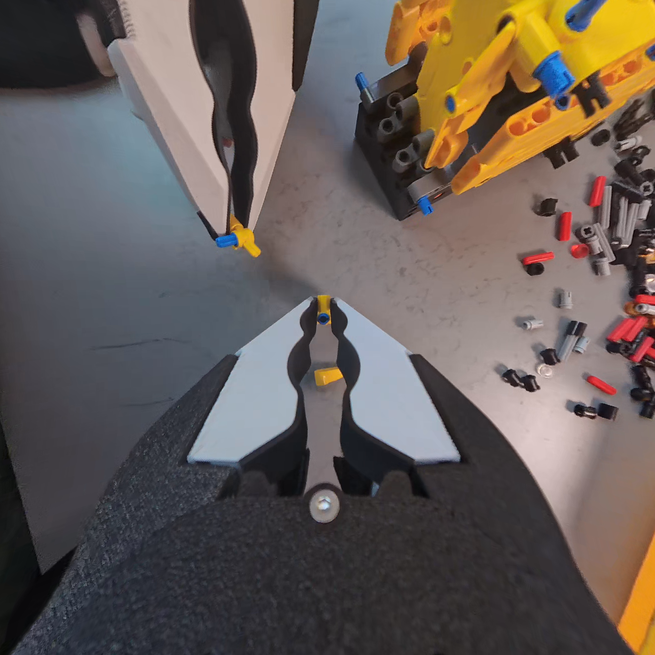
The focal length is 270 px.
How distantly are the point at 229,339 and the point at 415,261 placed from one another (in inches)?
4.73

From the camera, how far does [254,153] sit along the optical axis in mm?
113

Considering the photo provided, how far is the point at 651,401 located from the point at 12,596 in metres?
0.395

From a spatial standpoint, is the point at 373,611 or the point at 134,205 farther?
the point at 134,205

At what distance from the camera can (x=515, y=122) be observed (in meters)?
0.090

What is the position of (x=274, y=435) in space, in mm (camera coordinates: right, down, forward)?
(-13, 27, 68)

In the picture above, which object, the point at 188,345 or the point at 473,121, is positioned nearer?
the point at 473,121

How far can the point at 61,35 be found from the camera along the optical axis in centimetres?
14.3

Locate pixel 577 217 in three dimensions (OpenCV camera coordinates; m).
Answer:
(0.146, -0.064, 0.160)

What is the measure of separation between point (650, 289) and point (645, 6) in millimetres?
155

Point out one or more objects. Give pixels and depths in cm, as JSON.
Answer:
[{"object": "yellow connector", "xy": [323, 308], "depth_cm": 14.6}, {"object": "bench", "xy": [106, 283], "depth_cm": 16.5}]

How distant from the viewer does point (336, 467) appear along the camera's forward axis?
16.9cm

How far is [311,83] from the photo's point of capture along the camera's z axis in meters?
0.158

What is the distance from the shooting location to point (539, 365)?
0.541 ft

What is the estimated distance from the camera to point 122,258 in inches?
6.46

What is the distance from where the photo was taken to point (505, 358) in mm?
165

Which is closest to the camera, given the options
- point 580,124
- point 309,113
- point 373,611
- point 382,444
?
point 373,611

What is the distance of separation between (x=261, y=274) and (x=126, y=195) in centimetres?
9.2
